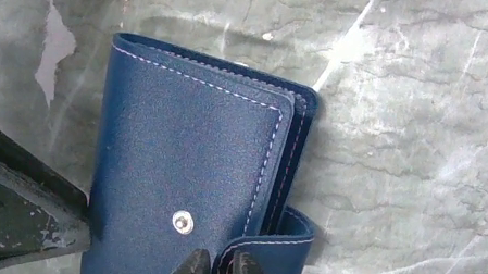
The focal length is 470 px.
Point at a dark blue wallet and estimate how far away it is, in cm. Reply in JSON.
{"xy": [203, 120], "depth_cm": 15.4}
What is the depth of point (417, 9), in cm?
14.1
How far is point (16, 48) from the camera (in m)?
0.200
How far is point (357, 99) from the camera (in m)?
0.155
